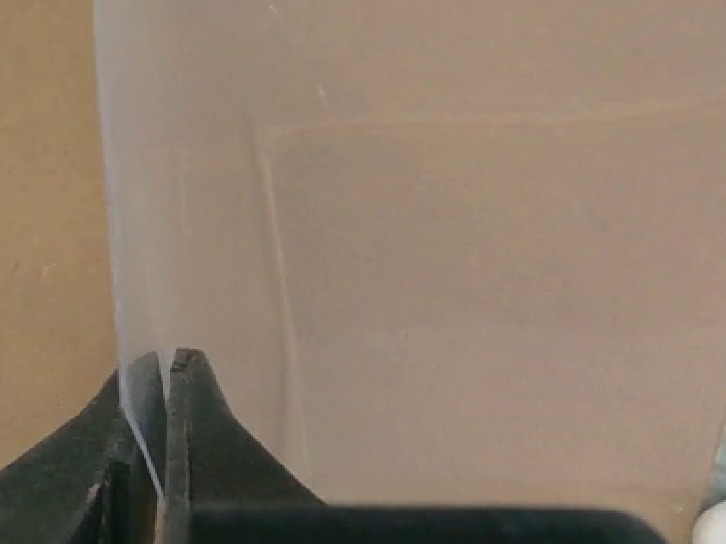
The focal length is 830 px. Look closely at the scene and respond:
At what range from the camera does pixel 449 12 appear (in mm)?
300

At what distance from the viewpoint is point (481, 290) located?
0.295 meters

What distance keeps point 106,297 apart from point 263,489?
0.161 metres

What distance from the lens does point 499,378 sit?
0.968ft

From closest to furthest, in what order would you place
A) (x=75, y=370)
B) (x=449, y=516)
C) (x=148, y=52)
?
(x=449, y=516) → (x=75, y=370) → (x=148, y=52)

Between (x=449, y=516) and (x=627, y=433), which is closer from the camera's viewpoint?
(x=449, y=516)

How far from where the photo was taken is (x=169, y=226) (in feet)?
0.804

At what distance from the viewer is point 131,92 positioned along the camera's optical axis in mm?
243

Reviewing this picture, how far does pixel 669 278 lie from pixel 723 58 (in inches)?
3.77

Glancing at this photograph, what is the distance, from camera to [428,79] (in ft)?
0.962

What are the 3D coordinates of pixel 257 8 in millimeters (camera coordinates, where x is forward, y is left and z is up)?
(266, 34, 85)

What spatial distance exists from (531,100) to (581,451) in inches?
4.90

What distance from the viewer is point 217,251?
0.827 ft

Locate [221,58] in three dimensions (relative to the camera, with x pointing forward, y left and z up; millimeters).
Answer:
(259, 45, 68)

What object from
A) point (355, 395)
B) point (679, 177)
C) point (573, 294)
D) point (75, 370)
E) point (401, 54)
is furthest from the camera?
point (679, 177)

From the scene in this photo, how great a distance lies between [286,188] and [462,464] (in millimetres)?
108

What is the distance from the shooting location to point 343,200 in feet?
0.897

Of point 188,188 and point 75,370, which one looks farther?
point 188,188

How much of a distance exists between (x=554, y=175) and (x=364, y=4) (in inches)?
3.61

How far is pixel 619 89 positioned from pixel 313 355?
161 millimetres

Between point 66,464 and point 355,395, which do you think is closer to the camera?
point 66,464

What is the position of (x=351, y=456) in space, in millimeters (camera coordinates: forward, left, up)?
(267, 5, -58)

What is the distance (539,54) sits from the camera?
0.317 metres
